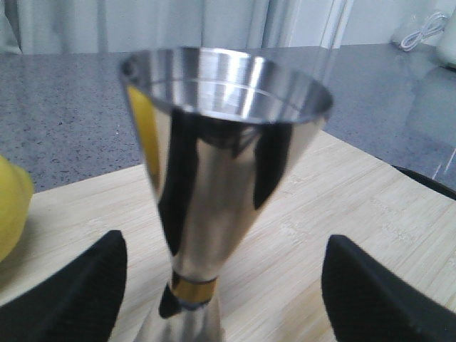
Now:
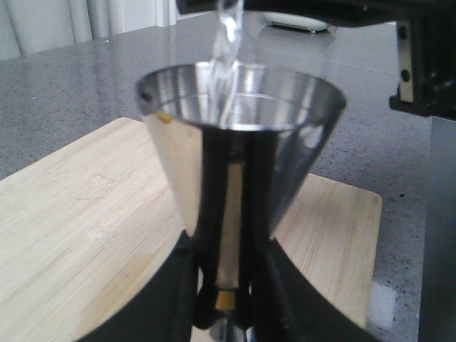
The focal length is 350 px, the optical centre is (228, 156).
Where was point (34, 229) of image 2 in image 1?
hidden
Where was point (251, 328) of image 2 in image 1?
on the gripper
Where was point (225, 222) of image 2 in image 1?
moved
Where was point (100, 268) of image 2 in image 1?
[296, 267]
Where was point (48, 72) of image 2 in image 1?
hidden
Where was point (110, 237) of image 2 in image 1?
[303, 237]
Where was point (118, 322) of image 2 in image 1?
on the gripper
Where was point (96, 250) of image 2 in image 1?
[289, 246]
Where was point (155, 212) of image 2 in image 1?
[348, 226]
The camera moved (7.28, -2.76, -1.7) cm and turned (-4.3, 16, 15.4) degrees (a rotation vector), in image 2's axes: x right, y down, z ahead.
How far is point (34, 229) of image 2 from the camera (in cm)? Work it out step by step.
In image 1: hidden, so can't triangulate
Depth ~ 23.8 cm
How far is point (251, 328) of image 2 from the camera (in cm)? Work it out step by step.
In image 1: it moves with the camera, so can't triangulate
Depth ~ 6.6 cm
